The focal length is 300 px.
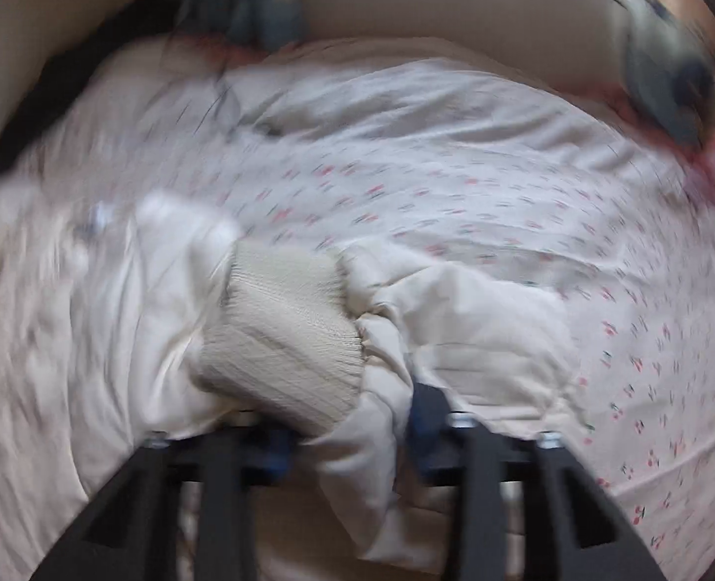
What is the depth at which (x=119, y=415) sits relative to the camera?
11.2 cm

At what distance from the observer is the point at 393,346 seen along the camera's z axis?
0.100 m

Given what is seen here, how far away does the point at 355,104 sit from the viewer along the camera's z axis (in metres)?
0.371

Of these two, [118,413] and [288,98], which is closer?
[118,413]

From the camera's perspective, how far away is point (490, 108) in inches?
13.62

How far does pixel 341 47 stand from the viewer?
0.483 m

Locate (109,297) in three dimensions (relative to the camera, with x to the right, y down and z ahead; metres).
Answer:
(-0.163, 0.005, 0.155)

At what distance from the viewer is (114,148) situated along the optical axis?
376 mm

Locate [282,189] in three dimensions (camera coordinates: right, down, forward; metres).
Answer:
(-0.074, -0.099, 0.287)

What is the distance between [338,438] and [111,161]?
0.552 meters

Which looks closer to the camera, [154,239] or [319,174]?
[154,239]

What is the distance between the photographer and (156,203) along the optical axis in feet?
0.731

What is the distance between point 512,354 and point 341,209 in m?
0.183

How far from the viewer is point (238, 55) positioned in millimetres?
496

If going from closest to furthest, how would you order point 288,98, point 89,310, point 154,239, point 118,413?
point 118,413 → point 89,310 → point 154,239 → point 288,98

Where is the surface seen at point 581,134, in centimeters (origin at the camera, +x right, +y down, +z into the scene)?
(30.5, -20.9, 29.4)

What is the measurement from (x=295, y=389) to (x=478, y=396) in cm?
8.2

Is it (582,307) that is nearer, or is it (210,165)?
(582,307)

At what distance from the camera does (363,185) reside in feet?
0.907

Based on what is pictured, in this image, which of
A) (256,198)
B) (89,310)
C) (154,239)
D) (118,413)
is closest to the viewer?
(118,413)

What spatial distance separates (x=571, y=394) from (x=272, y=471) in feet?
0.478

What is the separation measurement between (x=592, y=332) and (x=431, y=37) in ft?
2.157

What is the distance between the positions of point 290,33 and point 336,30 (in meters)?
0.109
